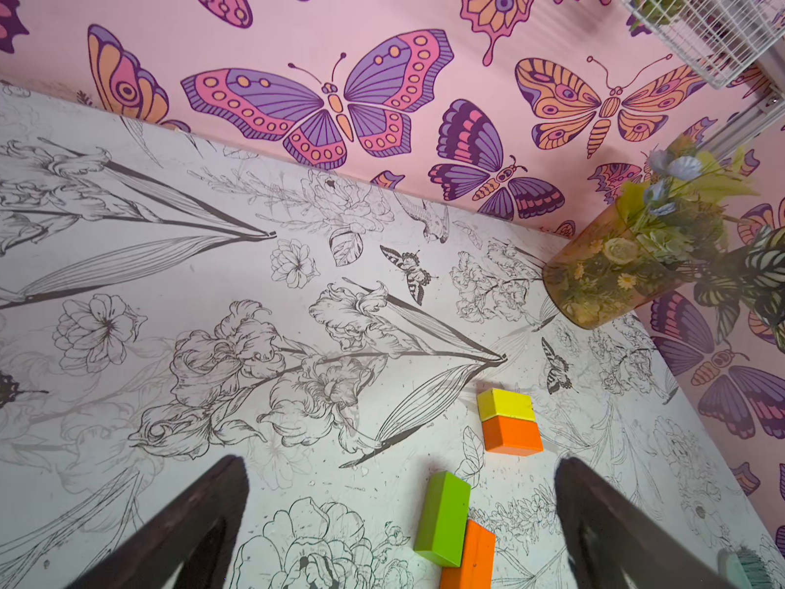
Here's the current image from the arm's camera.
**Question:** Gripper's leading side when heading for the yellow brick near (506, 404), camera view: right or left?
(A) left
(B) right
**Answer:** B

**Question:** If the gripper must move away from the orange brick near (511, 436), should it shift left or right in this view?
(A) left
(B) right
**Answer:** A

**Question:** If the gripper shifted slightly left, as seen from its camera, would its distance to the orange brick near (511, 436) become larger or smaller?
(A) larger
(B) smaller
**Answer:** A

